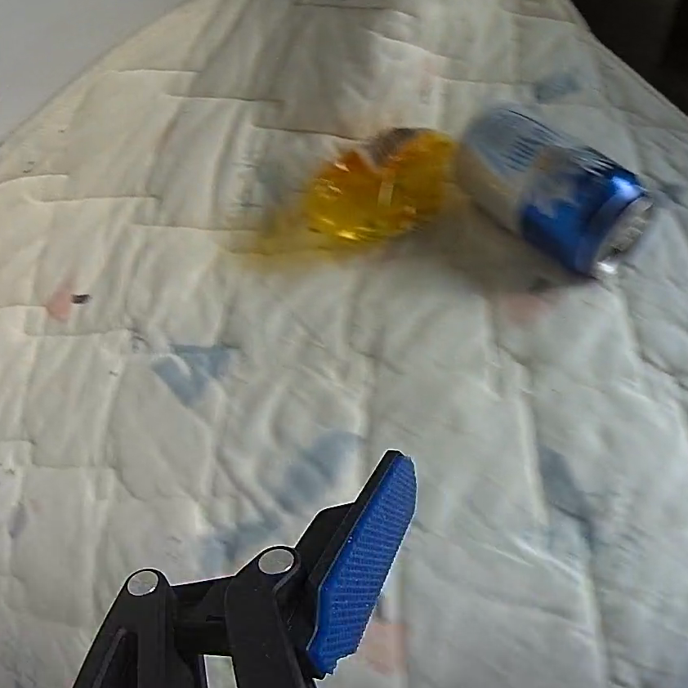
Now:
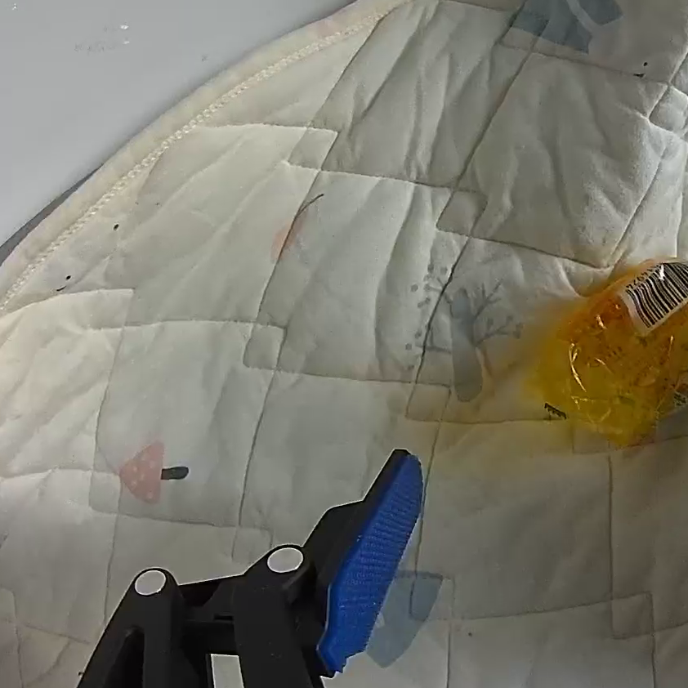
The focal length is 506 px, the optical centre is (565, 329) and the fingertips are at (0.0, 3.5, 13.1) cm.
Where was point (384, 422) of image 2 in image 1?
[214, 256]
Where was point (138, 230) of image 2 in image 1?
[74, 134]
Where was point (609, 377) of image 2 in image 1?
[355, 208]
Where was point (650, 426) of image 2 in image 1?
[394, 247]
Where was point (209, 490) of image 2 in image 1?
[100, 308]
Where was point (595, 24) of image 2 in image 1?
out of view
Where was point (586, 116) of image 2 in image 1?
[339, 39]
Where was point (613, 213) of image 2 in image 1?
[360, 100]
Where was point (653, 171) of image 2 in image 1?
[385, 68]
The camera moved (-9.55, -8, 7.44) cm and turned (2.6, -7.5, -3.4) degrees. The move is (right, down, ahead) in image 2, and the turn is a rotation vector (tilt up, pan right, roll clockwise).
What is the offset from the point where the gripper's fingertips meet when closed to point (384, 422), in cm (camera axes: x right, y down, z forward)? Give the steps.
Match in image 1: (214, 256)
Lens distortion: too large to triangulate
Estimated depth ≈ 19.2 cm
Right of the camera ≈ -7.3 cm
Down from the camera ≈ 3.8 cm
From the fingertips = (right, down, depth) − fingertips = (-7.3, 3.8, 19.2) − (0.0, 3.5, 13.1) = (-7.3, 0.3, 6.1) cm
Between the fingers? no
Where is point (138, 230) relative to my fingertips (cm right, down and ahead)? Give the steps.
Match in image 1: (74, 134)
Lens distortion: too large to triangulate
Estimated depth ≈ 12.5 cm
Right of the camera ≈ -14.7 cm
Down from the camera ≈ -3.4 cm
From the fingertips = (right, down, depth) − fingertips = (-14.7, -3.4, 12.5) − (0.0, 3.5, 13.1) = (-14.7, -6.9, -0.6) cm
Between the fingers? no
